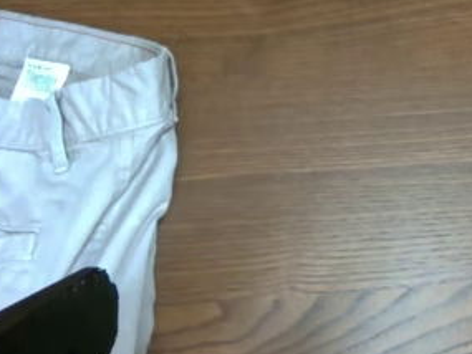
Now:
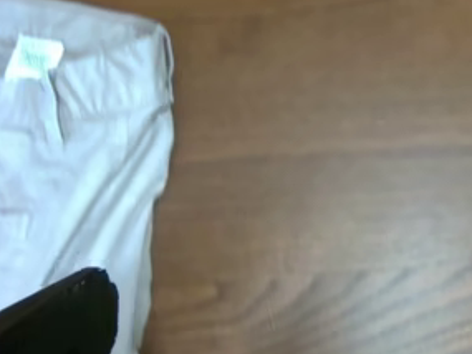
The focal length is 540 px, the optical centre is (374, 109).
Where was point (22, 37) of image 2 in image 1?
[28, 59]
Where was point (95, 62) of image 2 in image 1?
[100, 83]
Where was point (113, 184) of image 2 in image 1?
[118, 205]
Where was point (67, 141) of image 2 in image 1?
[72, 162]
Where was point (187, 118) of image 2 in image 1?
[191, 137]
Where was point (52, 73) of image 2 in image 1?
[58, 94]
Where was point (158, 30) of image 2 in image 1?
[162, 51]
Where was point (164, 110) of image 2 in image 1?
[168, 130]
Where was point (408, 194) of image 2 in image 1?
[410, 212]
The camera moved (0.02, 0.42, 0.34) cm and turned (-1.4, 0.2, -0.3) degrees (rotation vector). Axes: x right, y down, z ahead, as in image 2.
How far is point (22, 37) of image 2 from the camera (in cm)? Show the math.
Same point in image 1: (28, 59)
Lens distortion: small
Without the rotation = (28, 59) rotated by (1.4, -0.2, 0.3) degrees = (25, 44)
Shift in y = 44 - 37 = 7 px, too small to triangulate
Depth by eye ≈ 38.6 cm
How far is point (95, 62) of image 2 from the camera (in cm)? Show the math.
Same point in image 1: (100, 83)
Lens distortion: small
Without the rotation = (100, 83) rotated by (1.4, -0.2, 0.3) degrees = (97, 68)
Shift in y = 68 - 62 = 6 px, too small to triangulate
Depth by eye ≈ 34.0 cm
